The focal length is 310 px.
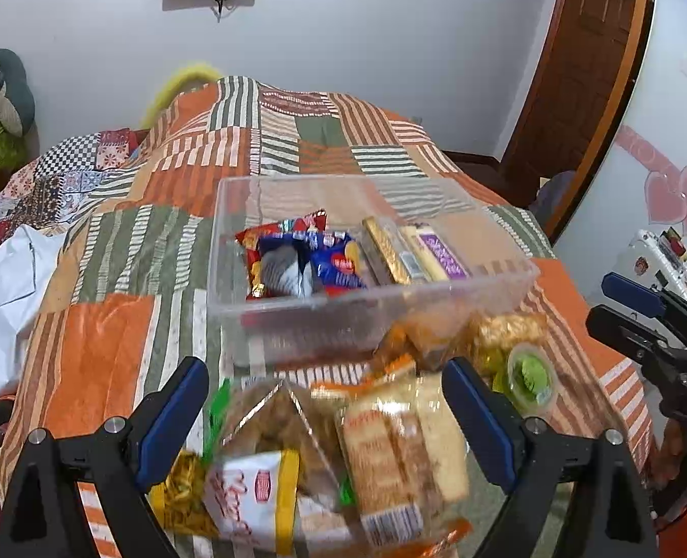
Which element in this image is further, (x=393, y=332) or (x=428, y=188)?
(x=428, y=188)

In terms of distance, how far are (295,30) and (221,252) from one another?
4.782ft

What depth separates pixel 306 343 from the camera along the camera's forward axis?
8.30 inches

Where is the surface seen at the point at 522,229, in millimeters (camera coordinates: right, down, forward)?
(258, -69, 394)

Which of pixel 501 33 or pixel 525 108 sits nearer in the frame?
pixel 501 33

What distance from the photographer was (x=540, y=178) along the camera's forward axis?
1659 millimetres

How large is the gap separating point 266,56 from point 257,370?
1.48m

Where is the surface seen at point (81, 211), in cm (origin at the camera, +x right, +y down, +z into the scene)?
(-38.1, -9.8, 33.0)

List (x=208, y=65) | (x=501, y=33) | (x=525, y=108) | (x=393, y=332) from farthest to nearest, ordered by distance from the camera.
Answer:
1. (x=525, y=108)
2. (x=501, y=33)
3. (x=208, y=65)
4. (x=393, y=332)

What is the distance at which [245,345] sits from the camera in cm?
19.6

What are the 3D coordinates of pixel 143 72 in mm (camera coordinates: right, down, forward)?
(-891, -934, 965)

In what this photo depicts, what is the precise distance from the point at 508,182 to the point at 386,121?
1852mm

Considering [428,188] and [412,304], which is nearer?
[412,304]

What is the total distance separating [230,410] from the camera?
0.496ft

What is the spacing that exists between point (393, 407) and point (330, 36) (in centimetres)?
161.3

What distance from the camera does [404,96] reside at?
5.168 ft

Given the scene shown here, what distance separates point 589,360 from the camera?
258mm

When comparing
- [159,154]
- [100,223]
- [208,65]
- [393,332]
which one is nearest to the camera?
[393,332]

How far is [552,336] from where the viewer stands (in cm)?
27.3

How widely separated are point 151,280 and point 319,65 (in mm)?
1480

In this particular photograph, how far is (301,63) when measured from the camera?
4.095 ft

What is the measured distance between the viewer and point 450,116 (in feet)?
5.82

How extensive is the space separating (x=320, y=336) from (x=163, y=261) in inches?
6.94
